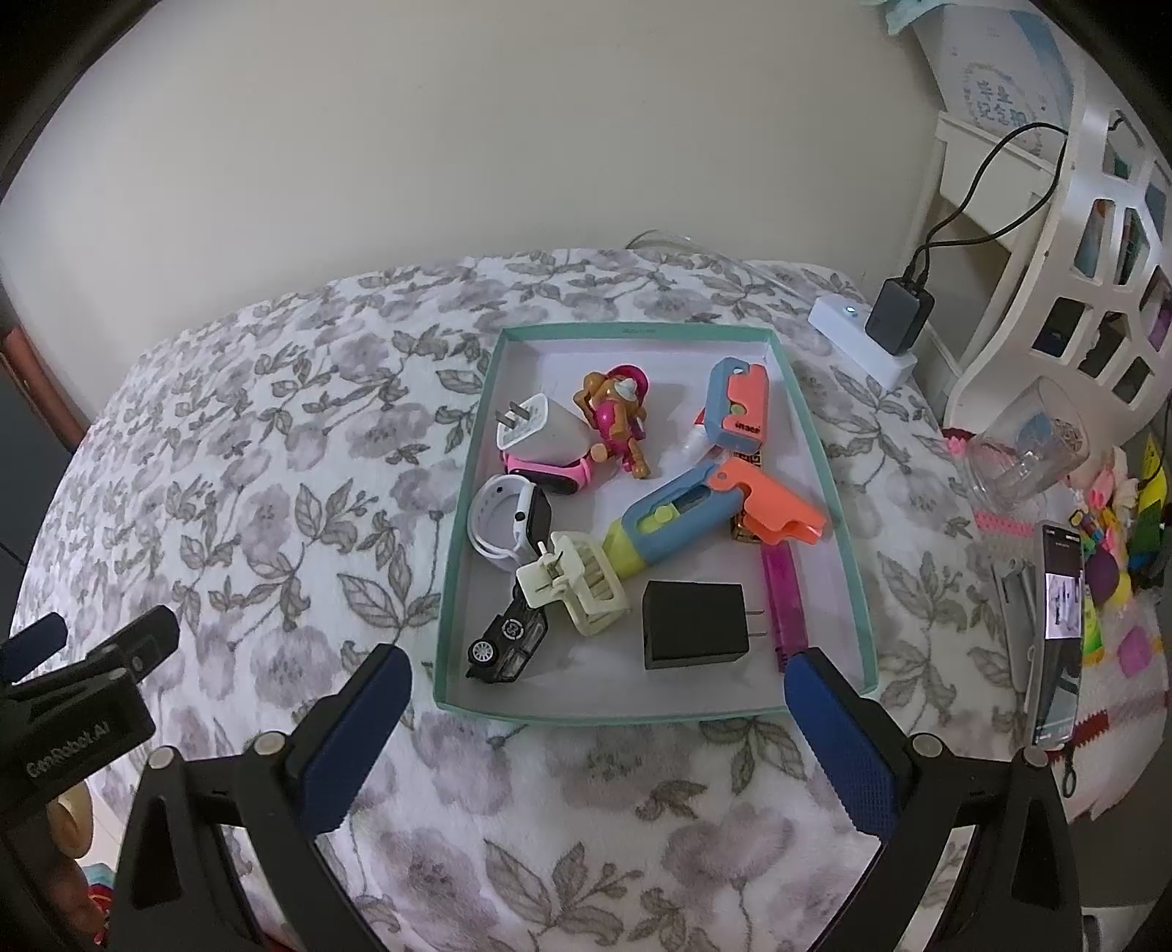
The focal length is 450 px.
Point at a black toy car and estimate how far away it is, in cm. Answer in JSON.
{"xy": [508, 639], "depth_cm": 21.3}
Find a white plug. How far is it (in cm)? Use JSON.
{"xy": [539, 431], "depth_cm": 25.5}
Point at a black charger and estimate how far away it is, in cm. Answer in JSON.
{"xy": [696, 625], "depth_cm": 21.5}
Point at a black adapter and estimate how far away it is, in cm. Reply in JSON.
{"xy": [898, 315], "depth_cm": 30.1}
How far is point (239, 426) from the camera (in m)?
0.35
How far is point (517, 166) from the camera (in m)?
0.42
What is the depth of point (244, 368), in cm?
41.2
